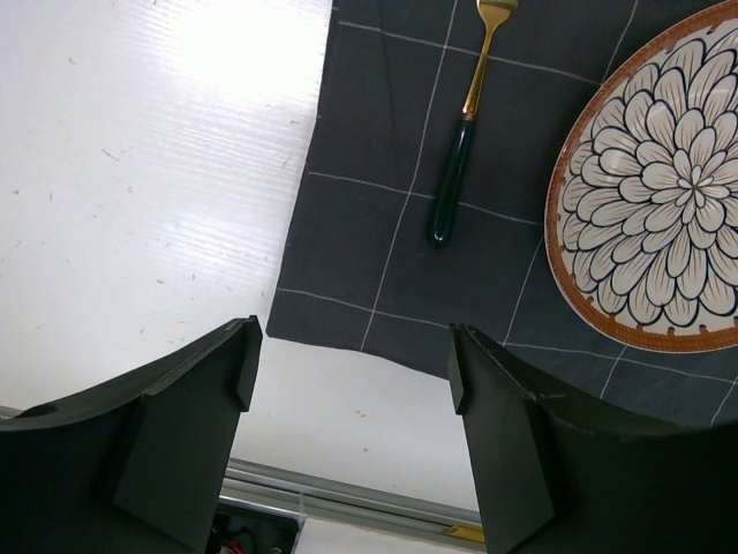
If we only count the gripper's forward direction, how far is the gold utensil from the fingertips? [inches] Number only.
5.3

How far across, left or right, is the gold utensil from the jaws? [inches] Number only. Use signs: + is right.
2.0

